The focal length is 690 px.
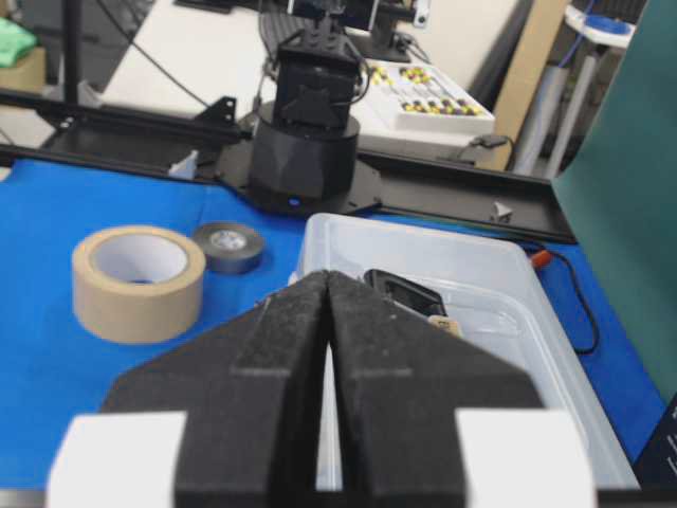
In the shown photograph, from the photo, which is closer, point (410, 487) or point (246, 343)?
point (410, 487)

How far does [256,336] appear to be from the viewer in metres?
0.107

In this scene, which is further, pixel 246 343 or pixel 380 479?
pixel 246 343

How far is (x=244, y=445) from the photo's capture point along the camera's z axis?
0.256 feet

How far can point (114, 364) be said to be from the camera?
0.517 metres

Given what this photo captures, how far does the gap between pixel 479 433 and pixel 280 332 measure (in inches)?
1.60

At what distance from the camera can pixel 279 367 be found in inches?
3.71

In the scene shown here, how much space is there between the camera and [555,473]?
7.8 centimetres

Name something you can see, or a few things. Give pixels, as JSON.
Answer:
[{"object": "tool box", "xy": [475, 275]}]

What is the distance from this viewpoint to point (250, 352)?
0.099 m

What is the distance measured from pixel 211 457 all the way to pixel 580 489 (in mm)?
42

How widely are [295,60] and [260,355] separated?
0.618 m

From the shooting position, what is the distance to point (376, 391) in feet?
0.281

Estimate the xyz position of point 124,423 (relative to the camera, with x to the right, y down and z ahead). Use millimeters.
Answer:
(-24, 18, 79)

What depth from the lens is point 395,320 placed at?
0.116 metres

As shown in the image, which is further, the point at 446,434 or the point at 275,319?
the point at 275,319

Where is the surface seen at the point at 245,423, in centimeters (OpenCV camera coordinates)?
(-1.0, 1.9, 8.0)
